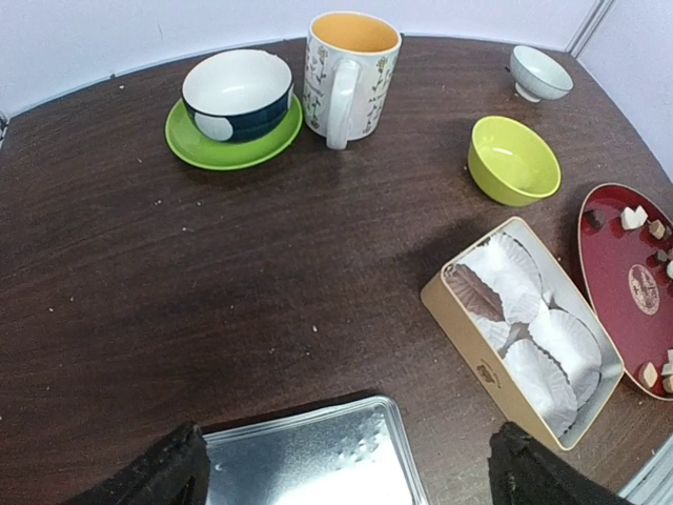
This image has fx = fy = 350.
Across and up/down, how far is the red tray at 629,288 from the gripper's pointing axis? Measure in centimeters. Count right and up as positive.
(35.6, -8.7)

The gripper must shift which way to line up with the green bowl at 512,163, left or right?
right

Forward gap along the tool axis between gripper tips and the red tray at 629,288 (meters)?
0.246

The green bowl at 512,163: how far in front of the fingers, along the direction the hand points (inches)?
13.4

